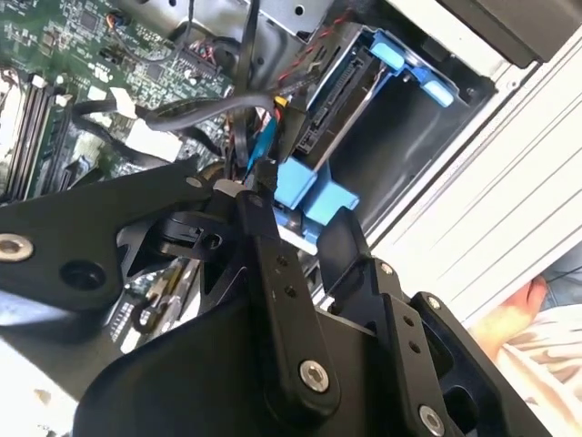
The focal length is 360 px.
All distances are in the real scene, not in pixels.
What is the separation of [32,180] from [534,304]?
2.212ft

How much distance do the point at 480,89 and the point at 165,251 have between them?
0.161m

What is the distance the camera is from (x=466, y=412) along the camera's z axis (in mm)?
91

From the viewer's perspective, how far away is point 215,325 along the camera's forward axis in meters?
0.072

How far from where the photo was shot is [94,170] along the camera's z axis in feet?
1.100

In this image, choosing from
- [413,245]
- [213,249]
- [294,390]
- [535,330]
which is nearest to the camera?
[294,390]

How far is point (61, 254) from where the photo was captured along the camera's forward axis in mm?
64

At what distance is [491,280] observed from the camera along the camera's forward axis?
44.2 centimetres

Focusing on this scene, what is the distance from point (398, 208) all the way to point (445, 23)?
91mm

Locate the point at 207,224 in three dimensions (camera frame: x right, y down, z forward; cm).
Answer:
(-2.3, 0.2, 10.1)

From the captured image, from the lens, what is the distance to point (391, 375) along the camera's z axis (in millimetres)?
77

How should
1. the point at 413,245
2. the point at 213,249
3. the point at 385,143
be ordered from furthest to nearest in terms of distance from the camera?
1. the point at 413,245
2. the point at 385,143
3. the point at 213,249

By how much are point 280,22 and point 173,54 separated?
0.398 feet

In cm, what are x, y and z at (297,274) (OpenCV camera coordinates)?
(0.2, 1.4, 8.8)

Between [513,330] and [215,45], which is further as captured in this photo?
[513,330]

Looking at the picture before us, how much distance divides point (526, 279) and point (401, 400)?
46.1 cm

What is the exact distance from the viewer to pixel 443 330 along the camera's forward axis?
0.104 meters

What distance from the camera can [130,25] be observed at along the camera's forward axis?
11.16 inches

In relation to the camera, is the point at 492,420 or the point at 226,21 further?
the point at 226,21

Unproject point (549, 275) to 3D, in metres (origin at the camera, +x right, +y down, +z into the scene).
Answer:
(0.452, 0.100, 0.621)

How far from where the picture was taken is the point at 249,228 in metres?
0.101

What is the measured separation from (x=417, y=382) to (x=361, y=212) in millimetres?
163

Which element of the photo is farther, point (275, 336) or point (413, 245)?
point (413, 245)
